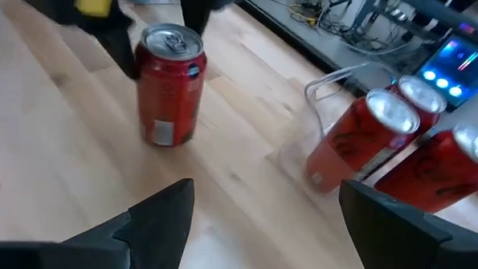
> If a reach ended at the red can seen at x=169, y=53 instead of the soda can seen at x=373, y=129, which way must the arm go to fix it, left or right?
right
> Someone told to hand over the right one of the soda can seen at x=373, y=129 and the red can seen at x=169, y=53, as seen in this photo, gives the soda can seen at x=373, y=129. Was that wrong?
no
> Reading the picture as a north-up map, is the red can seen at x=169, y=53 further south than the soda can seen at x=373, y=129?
no
